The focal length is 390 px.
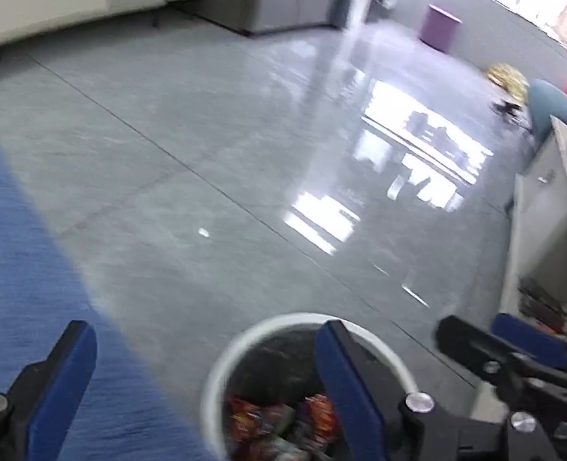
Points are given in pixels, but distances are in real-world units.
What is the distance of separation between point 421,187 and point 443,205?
0.097 m

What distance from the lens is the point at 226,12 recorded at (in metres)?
1.736

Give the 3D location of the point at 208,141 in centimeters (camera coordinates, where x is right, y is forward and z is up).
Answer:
(-21.2, 108.4, 25.7)

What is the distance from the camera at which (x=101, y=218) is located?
780 millimetres

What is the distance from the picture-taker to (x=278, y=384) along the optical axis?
0.499 meters

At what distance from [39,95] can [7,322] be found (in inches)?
47.48

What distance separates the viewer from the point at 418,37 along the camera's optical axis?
320.8 cm

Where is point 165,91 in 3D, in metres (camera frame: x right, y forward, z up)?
(-0.389, 1.220, 0.476)

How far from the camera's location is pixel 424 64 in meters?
2.551

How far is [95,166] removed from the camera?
0.880 meters

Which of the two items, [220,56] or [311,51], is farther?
[311,51]

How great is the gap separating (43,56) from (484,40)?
3.595 meters

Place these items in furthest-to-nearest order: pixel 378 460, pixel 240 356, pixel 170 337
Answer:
pixel 170 337 → pixel 240 356 → pixel 378 460

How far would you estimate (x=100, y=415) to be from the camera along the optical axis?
0.429 ft

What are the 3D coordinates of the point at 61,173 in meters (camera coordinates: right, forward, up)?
(-0.539, 0.832, 0.142)

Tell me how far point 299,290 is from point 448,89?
2.077m

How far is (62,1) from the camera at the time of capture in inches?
44.00

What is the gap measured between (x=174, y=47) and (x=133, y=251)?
1.137 meters

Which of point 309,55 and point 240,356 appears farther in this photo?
point 309,55

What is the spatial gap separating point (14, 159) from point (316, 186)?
32.57 inches

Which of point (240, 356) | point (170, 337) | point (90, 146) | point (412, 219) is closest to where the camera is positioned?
point (240, 356)

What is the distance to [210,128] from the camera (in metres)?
1.132

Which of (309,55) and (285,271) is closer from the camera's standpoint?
(285,271)
